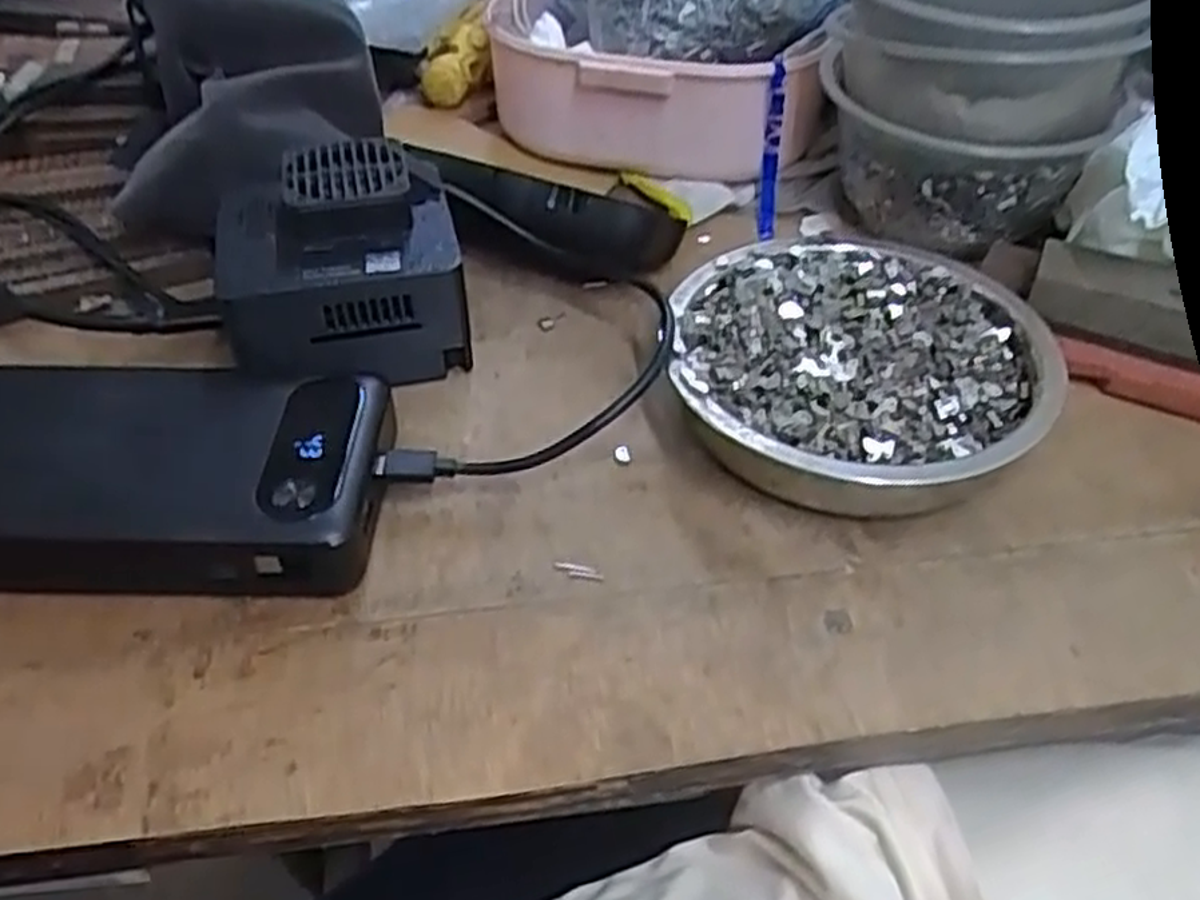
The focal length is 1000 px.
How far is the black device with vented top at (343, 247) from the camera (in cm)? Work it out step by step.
Edges: (214, 266), (463, 266)
Physical size ≈ 8.5 cm
Size in pixels = 463 - 214 = 249 px
Depth = focal length × physical size / size in pixels = 1000 × 8.5 / 249 = 34.1 cm
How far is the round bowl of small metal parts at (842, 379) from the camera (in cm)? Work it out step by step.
Edges: (666, 371), (1067, 371)
Physical size ≈ 13.0 cm
Size in pixels = 1067 - 666 = 401 px
Depth = focal length × physical size / size in pixels = 1000 × 13.0 / 401 = 32.4 cm
